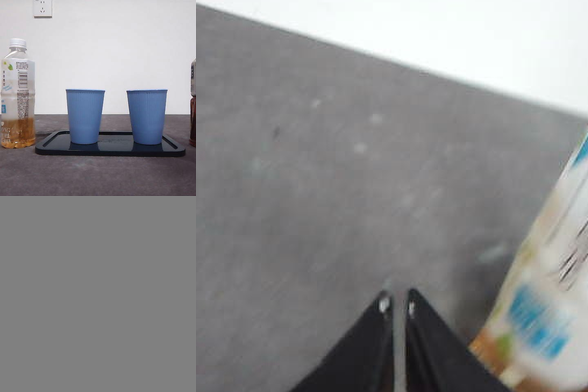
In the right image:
Query: What depth would a depth sensor at the camera report for pixel (360, 264)? In cm, please.
Result: 35.8 centimeters
Query: Does the camera see pixel (428, 378) at a greater distance than pixel (247, 106)? (yes/no)
Result: no
Query: Work out how far pixel (549, 98) is from the camera's viewpoint. In cm, please.
Result: 76.0 centimeters
Query: Which is closer to where the photo was taken from, pixel (577, 345) or pixel (267, 269)?
Result: pixel (577, 345)
Query: depth of pixel (572, 136)
In cm, please.
Result: 69.8 centimeters
Query: how far pixel (247, 106) from pixel (549, 98)
In cm, please.
Result: 45.5 centimeters
Query: Estimate, in the real 3D scene, the distance from pixel (360, 264) to pixel (572, 136). In cm, please.
Result: 44.6 centimeters
